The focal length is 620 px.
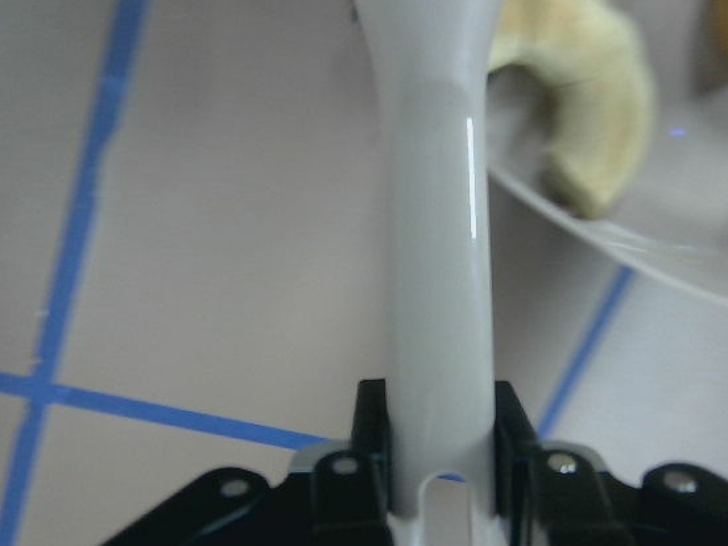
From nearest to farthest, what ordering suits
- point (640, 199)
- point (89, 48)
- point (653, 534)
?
point (653, 534)
point (89, 48)
point (640, 199)

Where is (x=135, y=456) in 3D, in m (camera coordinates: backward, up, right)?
(-0.289, -0.085, -0.105)

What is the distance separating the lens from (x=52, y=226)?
24.4cm

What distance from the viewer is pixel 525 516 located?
0.115m

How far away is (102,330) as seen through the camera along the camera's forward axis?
264 mm

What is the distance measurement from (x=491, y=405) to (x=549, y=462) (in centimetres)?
2.6

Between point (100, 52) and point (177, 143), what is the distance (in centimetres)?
4.0

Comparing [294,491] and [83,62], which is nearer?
[294,491]

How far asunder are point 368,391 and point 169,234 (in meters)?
0.138

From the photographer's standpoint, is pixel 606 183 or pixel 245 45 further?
pixel 606 183

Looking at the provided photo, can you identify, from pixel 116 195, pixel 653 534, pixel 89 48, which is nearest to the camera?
pixel 653 534

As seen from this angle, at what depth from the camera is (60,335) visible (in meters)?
0.261

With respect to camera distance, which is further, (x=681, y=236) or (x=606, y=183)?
(x=681, y=236)

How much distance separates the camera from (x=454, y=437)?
13.4cm

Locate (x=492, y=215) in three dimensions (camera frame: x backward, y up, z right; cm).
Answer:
(-27.9, 2.6, 5.9)

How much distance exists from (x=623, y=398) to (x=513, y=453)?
0.247 metres

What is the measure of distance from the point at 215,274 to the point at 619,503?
19.6 cm

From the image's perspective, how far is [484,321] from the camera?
5.41 inches

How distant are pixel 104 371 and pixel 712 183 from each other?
0.298 m

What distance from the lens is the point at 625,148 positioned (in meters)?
0.270

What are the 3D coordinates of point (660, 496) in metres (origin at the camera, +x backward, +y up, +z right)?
(-0.101, -0.037, 0.049)

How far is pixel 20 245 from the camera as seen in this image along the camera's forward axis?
244 millimetres

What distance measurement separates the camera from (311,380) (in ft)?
0.962
